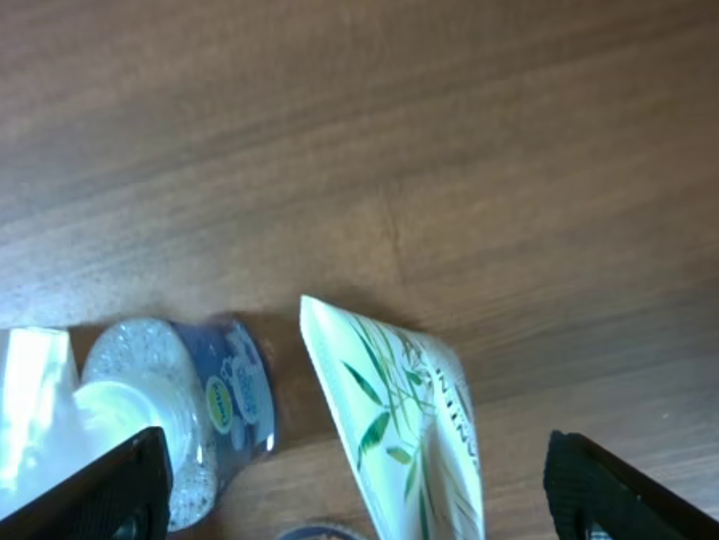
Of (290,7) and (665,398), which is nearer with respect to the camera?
(665,398)

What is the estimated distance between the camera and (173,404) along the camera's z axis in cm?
18.3

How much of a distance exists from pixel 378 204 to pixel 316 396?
0.114 m

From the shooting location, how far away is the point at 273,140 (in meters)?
0.307

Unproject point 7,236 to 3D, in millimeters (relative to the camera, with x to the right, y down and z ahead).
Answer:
(-217, -21, 323)

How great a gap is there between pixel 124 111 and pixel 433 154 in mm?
191

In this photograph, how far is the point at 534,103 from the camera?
11.41 inches

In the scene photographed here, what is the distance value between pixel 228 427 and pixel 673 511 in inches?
7.17

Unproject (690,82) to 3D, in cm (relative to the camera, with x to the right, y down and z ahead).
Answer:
(18.4, -10.4, 28.0)

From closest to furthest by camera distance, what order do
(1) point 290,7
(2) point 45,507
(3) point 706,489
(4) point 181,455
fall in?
(2) point 45,507
(4) point 181,455
(3) point 706,489
(1) point 290,7

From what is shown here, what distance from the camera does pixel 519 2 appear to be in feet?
0.970

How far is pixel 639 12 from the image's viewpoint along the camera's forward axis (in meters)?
0.287

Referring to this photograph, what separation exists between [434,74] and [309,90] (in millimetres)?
74

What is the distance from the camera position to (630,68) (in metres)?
0.285

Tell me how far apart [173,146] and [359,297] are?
5.71 inches

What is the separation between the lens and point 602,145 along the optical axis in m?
0.283

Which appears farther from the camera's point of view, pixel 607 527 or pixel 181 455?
pixel 181 455

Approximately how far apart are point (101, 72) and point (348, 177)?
17.1 centimetres

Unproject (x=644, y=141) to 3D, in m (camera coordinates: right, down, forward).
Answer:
(0.158, -0.071, 0.281)

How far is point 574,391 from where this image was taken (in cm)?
27.5

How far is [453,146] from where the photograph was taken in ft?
0.962

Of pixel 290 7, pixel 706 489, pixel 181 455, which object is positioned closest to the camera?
pixel 181 455
